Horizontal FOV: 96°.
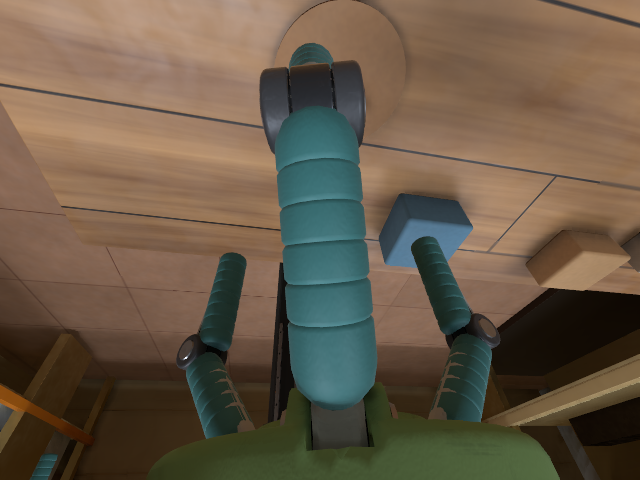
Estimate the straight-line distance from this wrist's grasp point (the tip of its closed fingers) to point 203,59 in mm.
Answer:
165

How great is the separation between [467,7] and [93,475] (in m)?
3.444

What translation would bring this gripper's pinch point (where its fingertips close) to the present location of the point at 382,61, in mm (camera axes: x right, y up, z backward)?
(44, 116, -79)

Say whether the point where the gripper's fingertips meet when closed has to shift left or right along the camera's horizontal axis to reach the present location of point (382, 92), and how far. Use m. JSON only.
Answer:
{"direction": "right", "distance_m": 0.047}

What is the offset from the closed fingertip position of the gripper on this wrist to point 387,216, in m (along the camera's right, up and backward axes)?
(0.075, 0.012, -0.195)

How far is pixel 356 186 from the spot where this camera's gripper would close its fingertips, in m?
0.089

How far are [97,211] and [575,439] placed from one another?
4.610 m

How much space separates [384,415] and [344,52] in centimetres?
22.8

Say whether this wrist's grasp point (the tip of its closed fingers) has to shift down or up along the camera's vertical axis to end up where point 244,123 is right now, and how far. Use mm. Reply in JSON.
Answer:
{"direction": "up", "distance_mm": 85}

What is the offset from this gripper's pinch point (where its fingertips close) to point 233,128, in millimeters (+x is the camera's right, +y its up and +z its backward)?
(-76, 81, -115)

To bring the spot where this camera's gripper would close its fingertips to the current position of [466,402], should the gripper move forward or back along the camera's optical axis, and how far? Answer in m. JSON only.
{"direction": "back", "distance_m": 0.045}

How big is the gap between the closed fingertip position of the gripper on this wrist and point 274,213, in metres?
0.193

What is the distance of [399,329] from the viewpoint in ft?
7.290

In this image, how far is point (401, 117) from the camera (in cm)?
24.6

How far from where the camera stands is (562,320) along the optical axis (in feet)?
6.919

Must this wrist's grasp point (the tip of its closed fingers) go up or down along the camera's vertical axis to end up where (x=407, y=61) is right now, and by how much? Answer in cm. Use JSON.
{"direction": "up", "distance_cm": 11.9}

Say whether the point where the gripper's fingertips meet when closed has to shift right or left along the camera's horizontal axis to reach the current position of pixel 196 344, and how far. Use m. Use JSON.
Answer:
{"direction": "left", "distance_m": 0.051}

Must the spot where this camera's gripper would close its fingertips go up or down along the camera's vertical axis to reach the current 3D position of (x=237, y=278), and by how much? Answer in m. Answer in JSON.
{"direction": "down", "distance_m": 0.033}

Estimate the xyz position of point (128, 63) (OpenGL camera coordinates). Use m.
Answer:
(-0.139, 0.128, -0.210)

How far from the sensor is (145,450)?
242.8 centimetres
